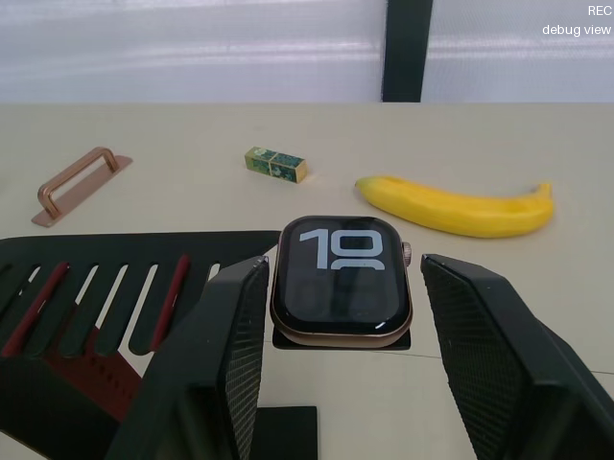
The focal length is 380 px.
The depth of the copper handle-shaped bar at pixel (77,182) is 17 inches.
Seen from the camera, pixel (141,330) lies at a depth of 4 inches.
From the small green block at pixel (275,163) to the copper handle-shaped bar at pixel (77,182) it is 9 inches.
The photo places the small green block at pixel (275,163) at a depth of 17 inches.
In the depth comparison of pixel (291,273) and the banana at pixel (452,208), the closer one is pixel (291,273).
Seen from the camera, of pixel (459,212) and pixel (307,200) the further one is pixel (307,200).
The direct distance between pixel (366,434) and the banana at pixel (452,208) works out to 8 inches.
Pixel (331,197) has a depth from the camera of 16 inches.
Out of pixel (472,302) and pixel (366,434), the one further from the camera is pixel (366,434).
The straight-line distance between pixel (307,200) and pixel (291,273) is 12 inches.
